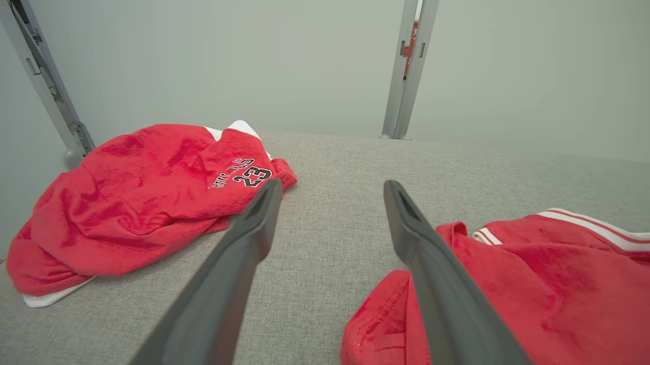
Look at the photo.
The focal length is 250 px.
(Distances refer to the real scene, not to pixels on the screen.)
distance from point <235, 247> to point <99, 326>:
7 in
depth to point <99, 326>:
6 in
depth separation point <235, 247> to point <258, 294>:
5 in
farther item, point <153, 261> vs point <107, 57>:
point <107, 57>
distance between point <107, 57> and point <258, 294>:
32 in
